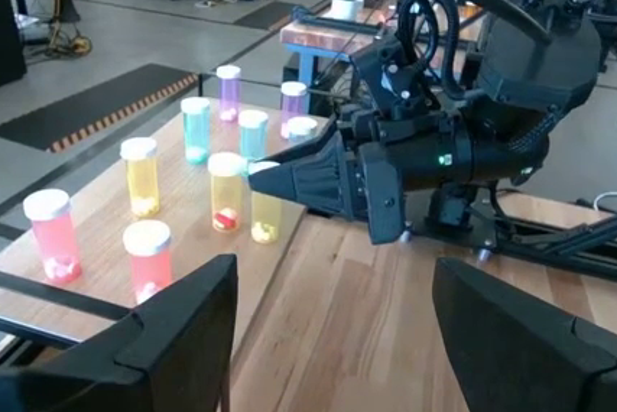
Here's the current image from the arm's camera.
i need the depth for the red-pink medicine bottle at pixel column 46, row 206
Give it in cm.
roughly 29.7 centimetres
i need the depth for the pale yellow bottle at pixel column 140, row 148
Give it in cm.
roughly 37.2 centimetres
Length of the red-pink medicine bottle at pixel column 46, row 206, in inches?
roughly 2.6 inches
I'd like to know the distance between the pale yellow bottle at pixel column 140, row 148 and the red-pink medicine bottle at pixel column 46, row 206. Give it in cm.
roughly 9.4 centimetres
